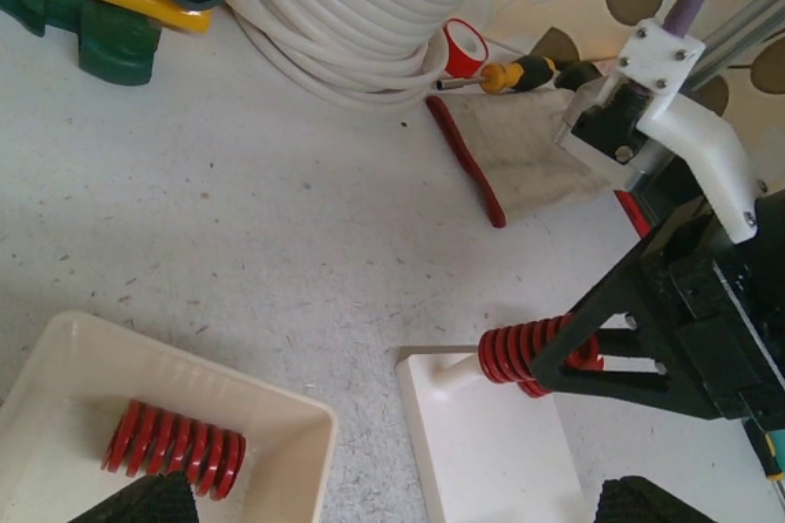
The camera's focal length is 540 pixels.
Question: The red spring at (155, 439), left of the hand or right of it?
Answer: Left!

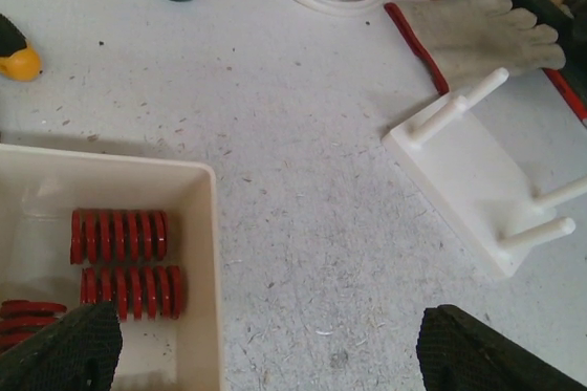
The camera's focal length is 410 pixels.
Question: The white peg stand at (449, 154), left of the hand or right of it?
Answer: Right!

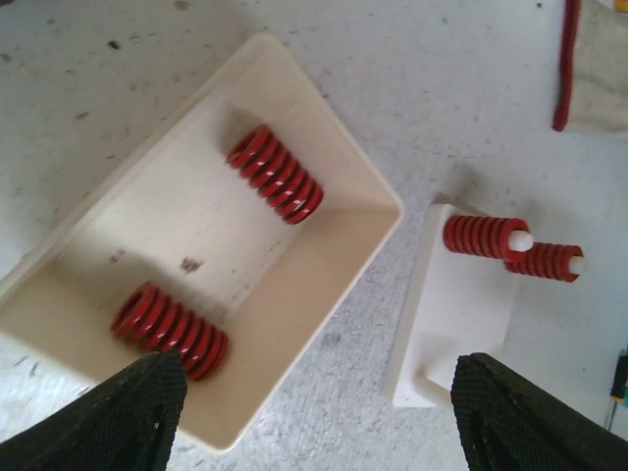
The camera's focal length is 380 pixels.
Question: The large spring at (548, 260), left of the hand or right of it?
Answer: Right!

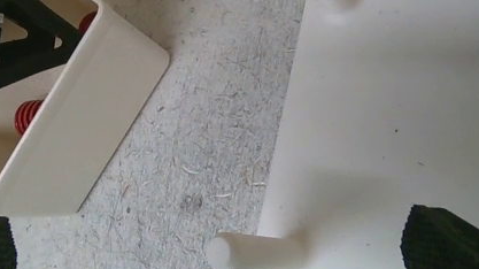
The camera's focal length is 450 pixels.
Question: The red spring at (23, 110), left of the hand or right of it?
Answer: Left!

